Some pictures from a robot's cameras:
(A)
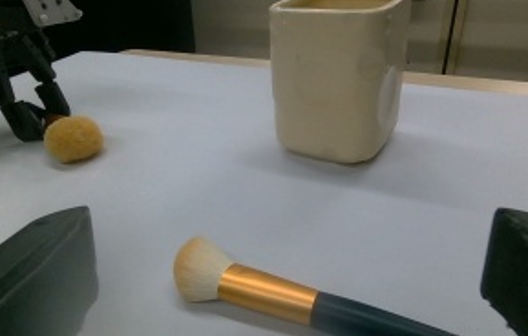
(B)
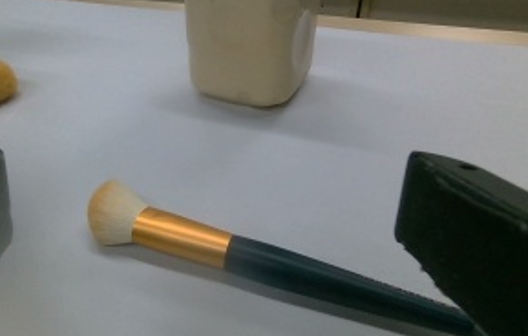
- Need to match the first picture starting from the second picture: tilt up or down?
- Up
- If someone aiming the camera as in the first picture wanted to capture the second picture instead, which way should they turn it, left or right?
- Right
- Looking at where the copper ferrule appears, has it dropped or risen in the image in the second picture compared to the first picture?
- Risen
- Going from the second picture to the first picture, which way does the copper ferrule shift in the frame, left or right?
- Right
